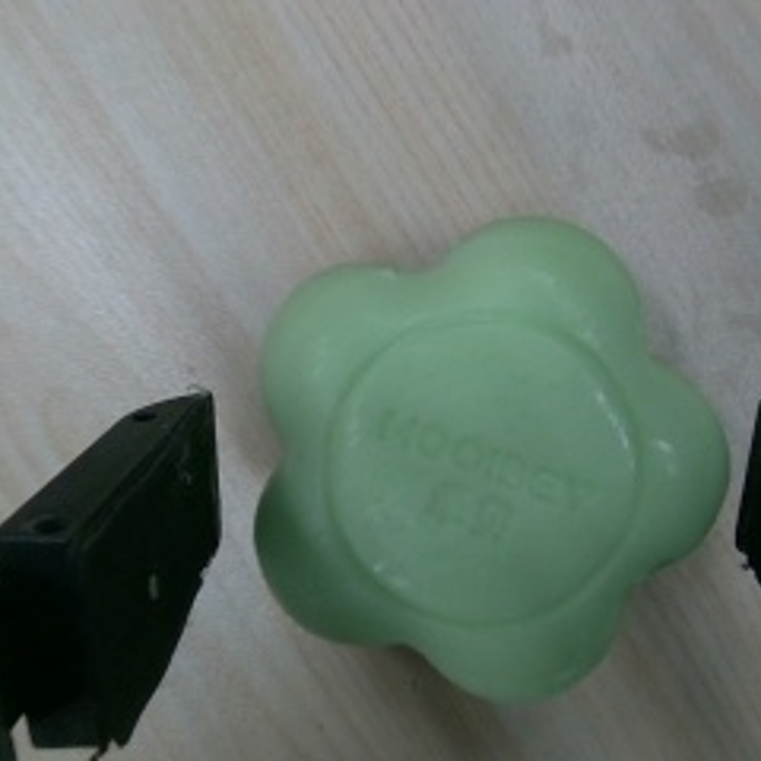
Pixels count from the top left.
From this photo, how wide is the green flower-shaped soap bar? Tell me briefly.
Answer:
Roughly 6.0 cm.
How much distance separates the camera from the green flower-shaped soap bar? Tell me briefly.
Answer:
8.4 cm from the camera.
